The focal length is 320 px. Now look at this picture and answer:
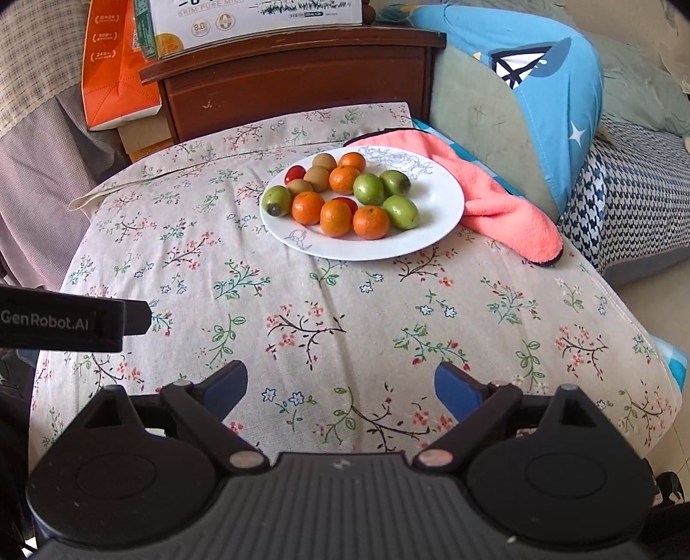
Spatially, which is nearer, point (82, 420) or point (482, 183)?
point (82, 420)

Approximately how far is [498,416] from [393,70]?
0.56 metres

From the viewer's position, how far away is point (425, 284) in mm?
251

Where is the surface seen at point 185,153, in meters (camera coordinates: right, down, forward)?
(-0.239, -0.212, 0.425)

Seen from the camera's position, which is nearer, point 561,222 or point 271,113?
point 561,222

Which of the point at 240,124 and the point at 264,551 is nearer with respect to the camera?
the point at 264,551

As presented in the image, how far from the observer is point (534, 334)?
0.21 meters

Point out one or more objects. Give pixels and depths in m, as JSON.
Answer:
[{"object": "blue cushion", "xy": [539, 78], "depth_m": 0.255}, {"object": "pink towel", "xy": [496, 203], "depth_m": 0.273}, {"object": "white plate", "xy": [436, 207], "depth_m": 0.294}]

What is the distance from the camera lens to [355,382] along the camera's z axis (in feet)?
0.65

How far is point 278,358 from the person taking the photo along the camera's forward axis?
0.695ft

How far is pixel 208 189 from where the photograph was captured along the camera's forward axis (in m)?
0.37

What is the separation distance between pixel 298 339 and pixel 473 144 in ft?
1.36

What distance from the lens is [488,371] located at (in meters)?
0.20

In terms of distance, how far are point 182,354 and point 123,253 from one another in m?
0.18

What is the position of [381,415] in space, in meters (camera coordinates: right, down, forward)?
(0.025, 0.077, 0.184)

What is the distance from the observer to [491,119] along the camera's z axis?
0.37 meters

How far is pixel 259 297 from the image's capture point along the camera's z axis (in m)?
0.25

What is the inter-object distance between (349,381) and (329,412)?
0.03 meters
